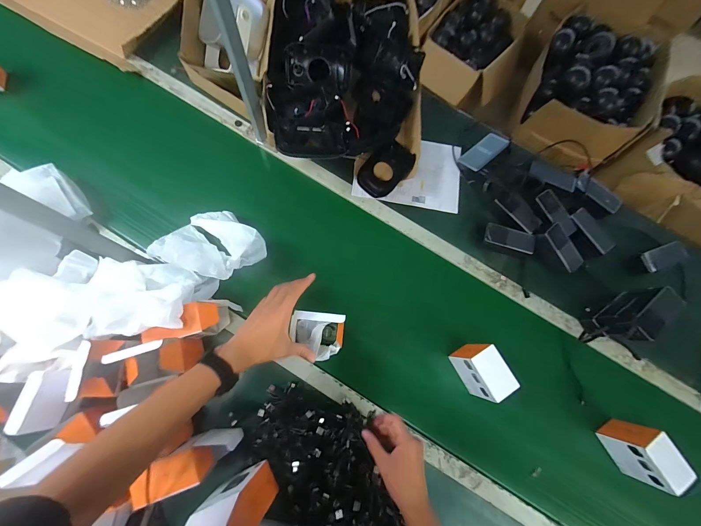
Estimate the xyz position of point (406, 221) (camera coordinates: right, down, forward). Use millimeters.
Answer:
(150, -109, 789)

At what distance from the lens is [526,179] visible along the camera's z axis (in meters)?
0.771

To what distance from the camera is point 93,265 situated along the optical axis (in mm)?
623

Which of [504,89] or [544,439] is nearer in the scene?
[544,439]

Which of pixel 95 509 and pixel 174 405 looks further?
pixel 174 405

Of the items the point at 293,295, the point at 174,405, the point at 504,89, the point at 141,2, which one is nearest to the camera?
the point at 174,405

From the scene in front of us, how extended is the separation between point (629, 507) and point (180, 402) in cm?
96.0

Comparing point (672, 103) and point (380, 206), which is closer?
point (380, 206)

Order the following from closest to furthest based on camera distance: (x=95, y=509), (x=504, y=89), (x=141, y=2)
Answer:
(x=95, y=509), (x=141, y=2), (x=504, y=89)

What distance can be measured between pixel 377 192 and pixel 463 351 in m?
0.422

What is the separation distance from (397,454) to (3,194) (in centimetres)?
67.6

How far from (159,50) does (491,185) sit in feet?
3.254

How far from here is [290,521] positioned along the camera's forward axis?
57.1 cm

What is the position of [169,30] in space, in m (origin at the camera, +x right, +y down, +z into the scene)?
(-0.495, -0.635, 0.812)

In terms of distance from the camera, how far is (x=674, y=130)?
128.9cm

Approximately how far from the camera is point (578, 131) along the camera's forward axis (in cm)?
130.6

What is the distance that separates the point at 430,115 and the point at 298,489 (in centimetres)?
98.5

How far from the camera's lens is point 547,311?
2.501 feet

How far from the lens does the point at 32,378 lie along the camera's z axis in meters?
0.471

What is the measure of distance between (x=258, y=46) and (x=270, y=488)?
947mm

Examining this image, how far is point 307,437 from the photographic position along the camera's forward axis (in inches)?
23.67

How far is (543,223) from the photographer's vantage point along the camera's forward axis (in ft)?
2.487

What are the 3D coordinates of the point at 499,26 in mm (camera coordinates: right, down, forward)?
(778, -1233, 1550)
